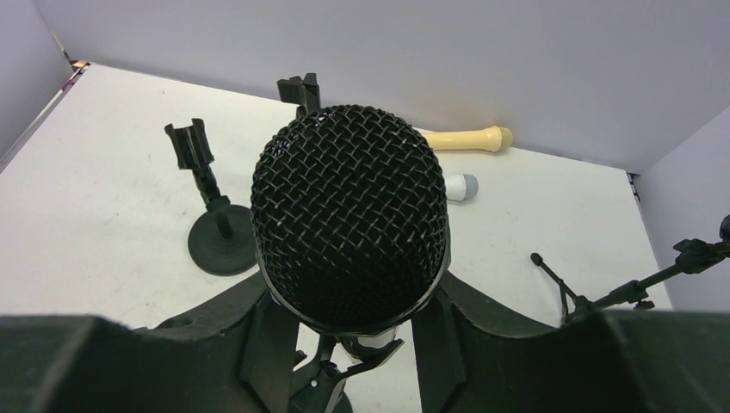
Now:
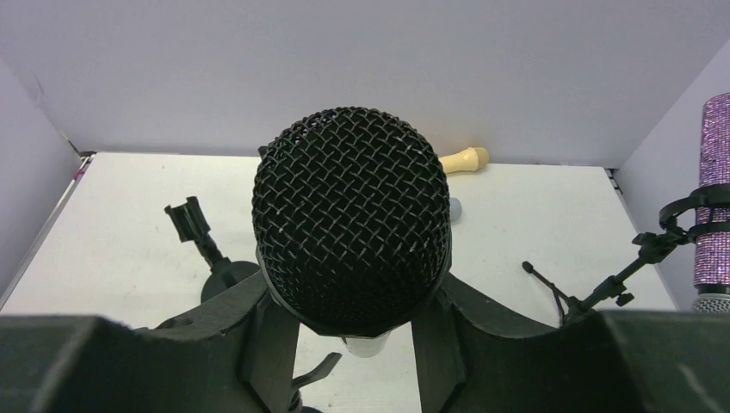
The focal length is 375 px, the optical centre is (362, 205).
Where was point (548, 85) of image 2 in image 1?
[594, 71]
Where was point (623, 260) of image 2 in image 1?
[634, 266]
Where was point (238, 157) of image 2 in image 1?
[245, 95]
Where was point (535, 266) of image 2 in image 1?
[545, 259]
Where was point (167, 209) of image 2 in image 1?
[168, 128]
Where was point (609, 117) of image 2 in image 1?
[646, 117]
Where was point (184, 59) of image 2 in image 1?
out of view
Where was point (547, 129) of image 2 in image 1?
[579, 120]
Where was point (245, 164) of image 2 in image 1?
[253, 104]
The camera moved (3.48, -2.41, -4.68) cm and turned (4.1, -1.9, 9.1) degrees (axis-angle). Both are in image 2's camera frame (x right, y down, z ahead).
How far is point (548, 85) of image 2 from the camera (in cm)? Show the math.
Same point in image 1: (594, 71)
Lens distortion: small
With the camera's turn undone = (594, 71) rotated by (-4.1, 1.9, -9.1) degrees = (583, 63)
Parallax in x = 583 − 548 = 35 px
Pixels from centre = 583 − 362 = 221 px
Depth = (focal length × move right − pixels from centre × move ahead) / parallax = (375 × 3.48 − 221 × (-4.68)) / 35 = (1305 − (-1034.28)) / 35 = 2339.28 / 35 = 66.8 cm
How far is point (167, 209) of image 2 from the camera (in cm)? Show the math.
Same point in image 1: (168, 128)
Lens distortion: small
With the camera's turn undone = (168, 128) rotated by (-4.1, 1.9, -9.1) degrees = (178, 186)
Parallax in y = 186 − 209 = -23 px
Pixels from centre = 186 − 205 = -19 px
Depth = (focal length × move down − pixels from centre × move ahead) / parallax = (375 × (-2.41) − (-19) × (-4.68)) / (-23) = (-903.75 − 88.92) / (-23) = -992.67 / (-23) = 43.2 cm
